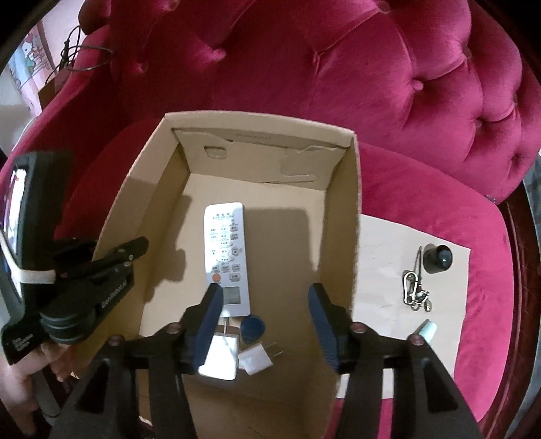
distance from camera to the larger white adapter at pixel (219,358) (cm)?
Its depth is about 18.4 centimeters.
30 centimeters — is the open cardboard box at pixel (342,203) closer than that to the camera?
Yes.
camera to the carabiner keychain at pixel (413,289) distance pls
(Unit: cm)
22.1 centimeters.
Depth of the small white plug at pixel (255,359) from the viewer (cm)?
About 18.5 centimeters from the camera.
what is distance of the white remote at pixel (224,250) to the camera
(Unit: cm)
Looks like 22.9 centimeters.
distance from camera to the spot at (229,344) (cm)?
The spot at (229,344) sits about 19.0 centimeters away.
